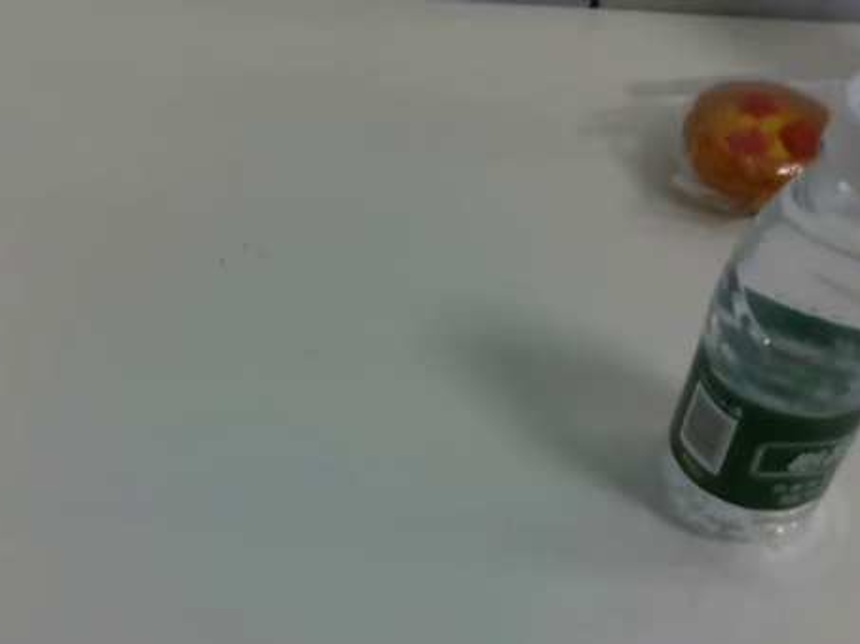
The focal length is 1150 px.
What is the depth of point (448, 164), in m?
0.56
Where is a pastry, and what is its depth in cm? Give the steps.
Location: (748, 139)
Endpoints: (699, 183), (793, 89)
Apparent size = sqrt((793 - 699)^2 + (183 - 89)^2) = 133 px
Actual size: about 6.2 cm
Depth = focal length * actual size / apparent size = 1150 * 6.2 / 133 = 53.6 cm
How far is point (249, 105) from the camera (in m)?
0.58
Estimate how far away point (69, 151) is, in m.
0.56
